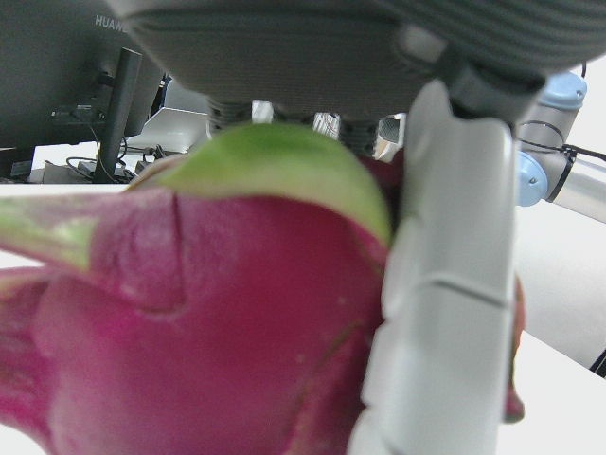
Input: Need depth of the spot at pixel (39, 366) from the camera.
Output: 3.5 in
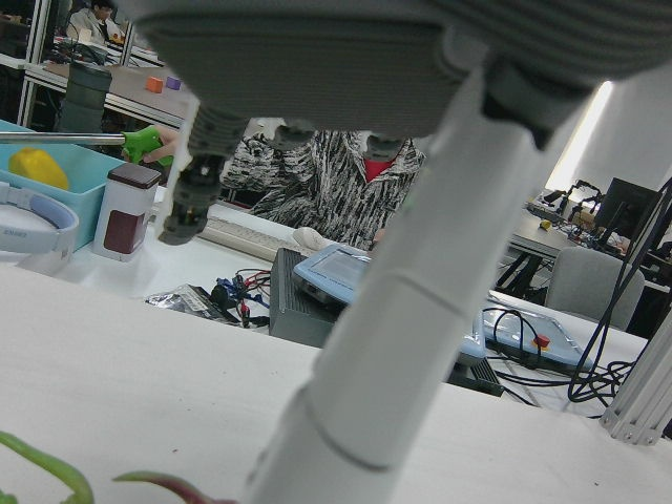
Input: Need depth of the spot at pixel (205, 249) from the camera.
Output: 34.2 in
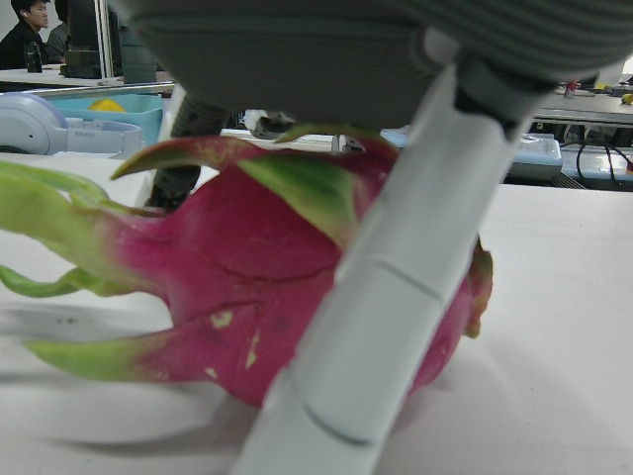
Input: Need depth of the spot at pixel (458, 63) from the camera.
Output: 2.7 in
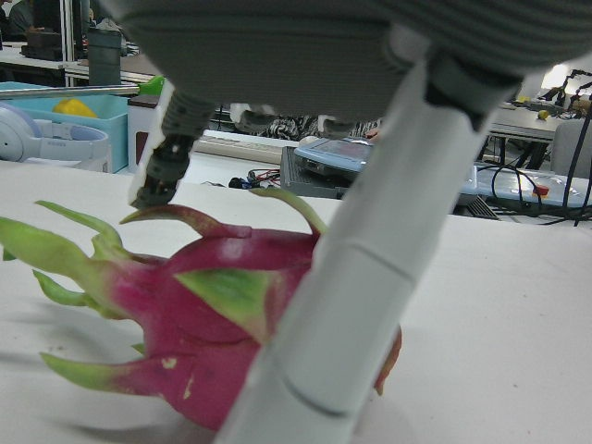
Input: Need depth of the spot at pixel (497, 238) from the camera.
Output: 19.2 in
